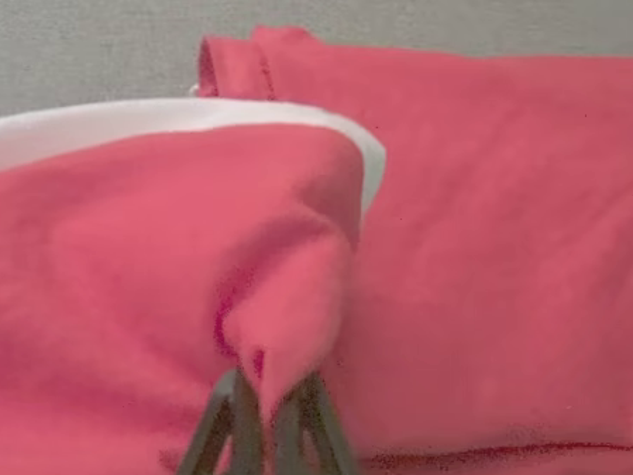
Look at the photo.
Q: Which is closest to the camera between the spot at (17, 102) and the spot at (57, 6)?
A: Going with the spot at (17, 102).
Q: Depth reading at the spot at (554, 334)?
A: Close to 17.7 cm.
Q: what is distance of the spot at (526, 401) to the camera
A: Its depth is about 16.7 cm.
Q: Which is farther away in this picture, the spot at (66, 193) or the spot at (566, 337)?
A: My answer is the spot at (566, 337).
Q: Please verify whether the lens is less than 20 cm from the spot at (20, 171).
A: Yep.
